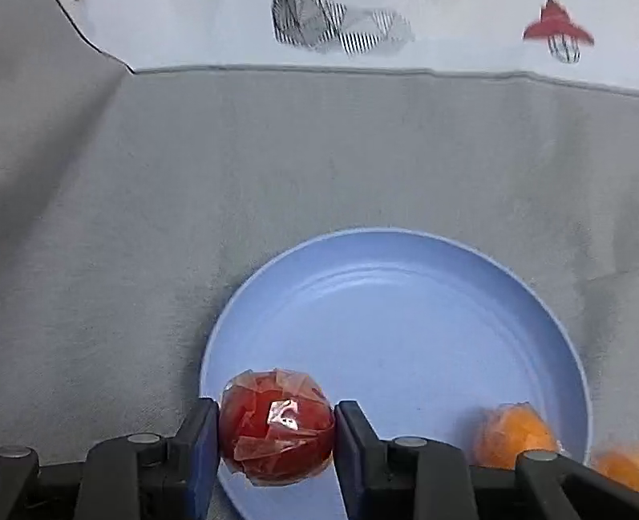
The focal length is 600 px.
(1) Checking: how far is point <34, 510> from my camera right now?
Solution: 8.4 cm
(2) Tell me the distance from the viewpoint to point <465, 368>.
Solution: 31.8 cm
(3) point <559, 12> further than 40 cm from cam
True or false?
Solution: true
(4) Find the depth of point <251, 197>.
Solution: 38.4 cm
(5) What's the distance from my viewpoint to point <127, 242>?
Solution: 34.5 cm
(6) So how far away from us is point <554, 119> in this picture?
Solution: 47.1 cm
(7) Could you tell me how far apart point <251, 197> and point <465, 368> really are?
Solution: 17.3 cm
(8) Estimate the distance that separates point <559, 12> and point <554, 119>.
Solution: 15.4 cm
